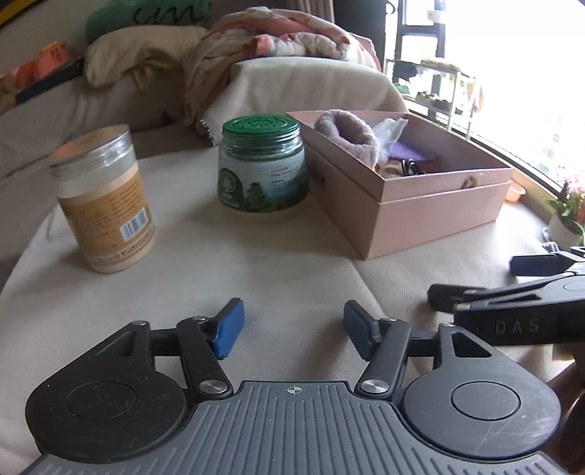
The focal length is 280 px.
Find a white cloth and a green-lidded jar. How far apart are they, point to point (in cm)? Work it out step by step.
White cloth: pixel (391, 128), depth ≈ 32.3 cm
Green-lidded jar: pixel (261, 164), depth ≈ 20.6 cm
Difference in the image plane ≈ 17.8 cm
Depth difference = 32.3 - 20.6 = 11.7 cm
Distance = √(difference in the image plane² + depth difference²) = √(17.8² + 11.7²) = 21.3 cm
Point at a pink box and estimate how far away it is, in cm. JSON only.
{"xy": [431, 208], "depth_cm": 19.8}
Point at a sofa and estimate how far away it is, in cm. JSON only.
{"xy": [311, 84], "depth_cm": 36.3}
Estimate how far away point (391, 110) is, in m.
0.400
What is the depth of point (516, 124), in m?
1.515
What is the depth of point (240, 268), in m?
0.199
